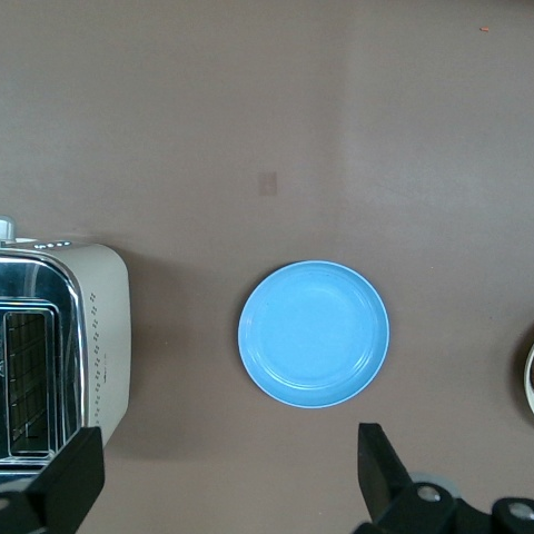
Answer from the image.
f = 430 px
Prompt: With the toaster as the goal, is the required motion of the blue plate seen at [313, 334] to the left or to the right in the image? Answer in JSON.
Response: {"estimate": "left"}

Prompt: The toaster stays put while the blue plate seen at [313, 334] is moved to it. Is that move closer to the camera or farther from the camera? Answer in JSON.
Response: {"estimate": "closer"}

